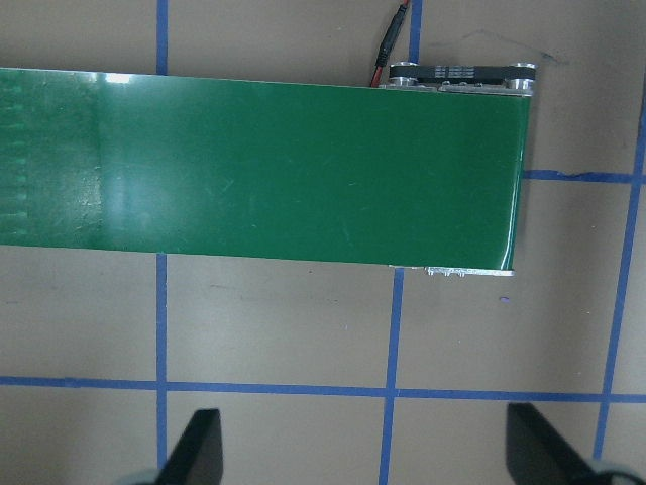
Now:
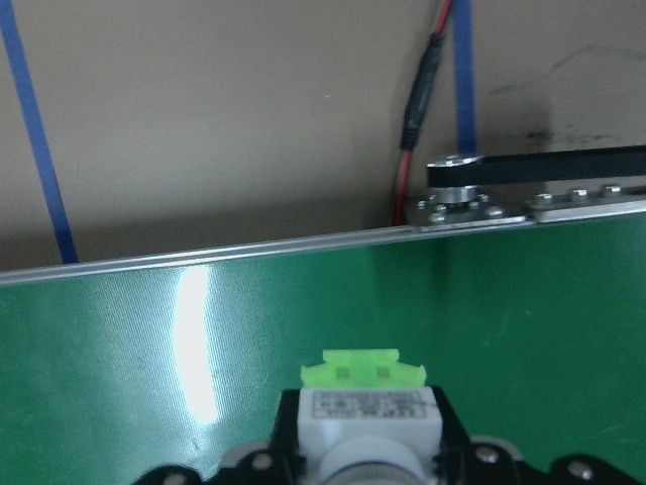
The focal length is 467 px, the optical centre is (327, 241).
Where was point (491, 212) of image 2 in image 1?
[416, 83]
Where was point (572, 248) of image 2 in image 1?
[453, 107]
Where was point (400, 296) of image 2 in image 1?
[365, 118]
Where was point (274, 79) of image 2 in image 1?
[312, 11]
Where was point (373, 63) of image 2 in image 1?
[368, 14]
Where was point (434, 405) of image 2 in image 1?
on the gripper
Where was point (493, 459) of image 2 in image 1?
on the gripper
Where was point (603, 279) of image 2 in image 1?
[466, 127]
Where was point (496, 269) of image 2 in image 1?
[415, 112]
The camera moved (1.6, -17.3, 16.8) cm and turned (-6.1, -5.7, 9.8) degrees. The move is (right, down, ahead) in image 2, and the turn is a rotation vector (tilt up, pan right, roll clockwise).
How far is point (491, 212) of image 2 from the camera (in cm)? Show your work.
Same point in image 1: (416, 83)
Lens distortion: small
Corrected for the turn = (416, 83) rotated by (6.1, 5.7, -9.8) degrees = (435, 3)
Shift in y = 3 - 212 = -209 px
Pixels from centre = 3 - 241 = -238 px
Depth = (focal length · move down - pixels from centre · move ahead) / shift = (467 · (-17.3) - (-238) · 16.8) / (-209) = (-8079.1 - (-3998.4)) / (-209) = -4080.7 / (-209) = 19.5 cm
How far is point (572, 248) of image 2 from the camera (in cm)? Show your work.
Same point in image 1: (453, 107)
Lens distortion: small
Corrected for the turn = (453, 107) rotated by (6.1, 5.7, -9.8) degrees = (479, 21)
Shift in y = 21 - 248 = -227 px
Pixels from centre = 21 - 241 = -220 px
Depth = (focal length · move down - pixels from centre · move ahead) / shift = (467 · (-17.3) - (-220) · 16.8) / (-227) = (-8079.1 - (-3696)) / (-227) = -4383.1 / (-227) = 19.3 cm
